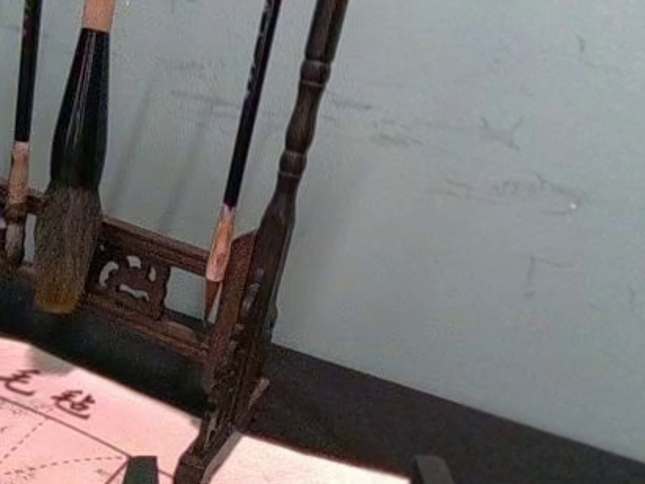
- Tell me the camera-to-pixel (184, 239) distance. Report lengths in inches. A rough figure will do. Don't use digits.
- eighteen inches
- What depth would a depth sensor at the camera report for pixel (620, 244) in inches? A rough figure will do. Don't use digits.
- sixteen inches
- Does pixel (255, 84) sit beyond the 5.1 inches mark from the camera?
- yep
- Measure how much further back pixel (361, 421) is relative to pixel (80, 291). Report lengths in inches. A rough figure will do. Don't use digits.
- three inches
